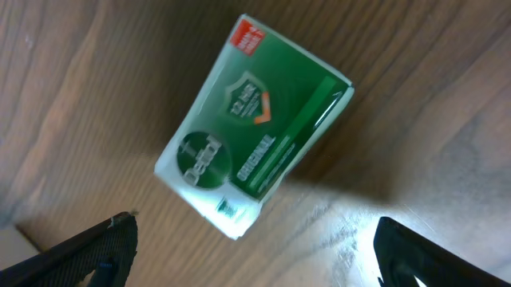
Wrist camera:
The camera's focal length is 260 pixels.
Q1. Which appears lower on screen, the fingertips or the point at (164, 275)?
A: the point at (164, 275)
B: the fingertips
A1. A: the point at (164, 275)

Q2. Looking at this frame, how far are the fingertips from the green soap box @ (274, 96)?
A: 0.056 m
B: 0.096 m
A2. A: 0.056 m

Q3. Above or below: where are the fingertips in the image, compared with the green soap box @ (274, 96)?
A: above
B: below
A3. B: below

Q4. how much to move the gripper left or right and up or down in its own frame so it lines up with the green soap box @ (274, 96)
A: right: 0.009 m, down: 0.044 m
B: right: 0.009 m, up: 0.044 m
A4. B: right: 0.009 m, up: 0.044 m

